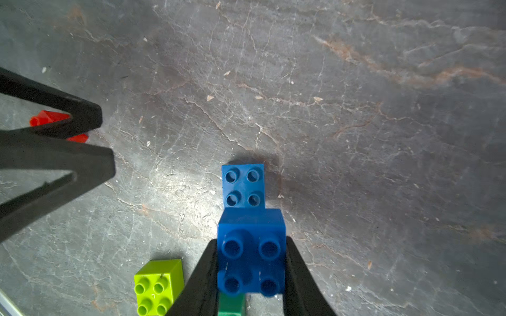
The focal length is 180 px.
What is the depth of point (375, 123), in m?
0.137
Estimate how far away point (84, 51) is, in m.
0.164
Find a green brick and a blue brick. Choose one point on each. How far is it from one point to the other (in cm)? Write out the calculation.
Green brick: pixel (159, 280), depth ~ 13.9 cm
Blue brick: pixel (243, 177), depth ~ 12.9 cm
Gap in the image plane ~ 10.1 cm
Depth gap = 13.9 - 12.9 = 1.0 cm
Distance = sqrt(gap in the image plane**2 + depth gap**2) = sqrt(10.1**2 + 1.0**2) = 10.1 cm
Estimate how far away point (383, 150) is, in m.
0.137
